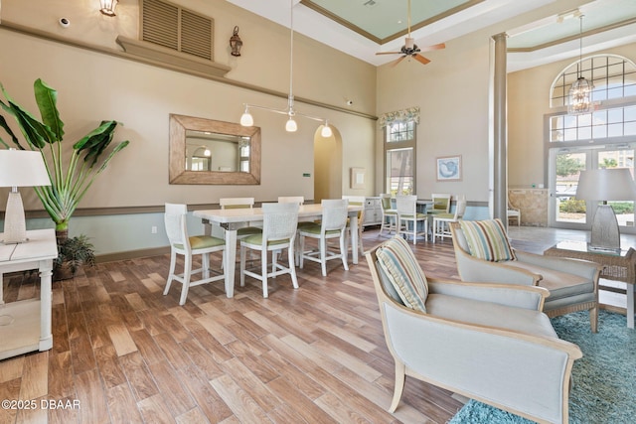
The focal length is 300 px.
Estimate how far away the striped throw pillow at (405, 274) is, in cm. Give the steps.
Edge pixels: (385, 241), (426, 313)
Actual size ~ 41.5 cm
Apparent size = sqrt((426 - 385)**2 + (313 - 241)**2) = 83 px
Depth = focal length * actual size / apparent size = 300 * 41.5 / 83 = 150.0 cm
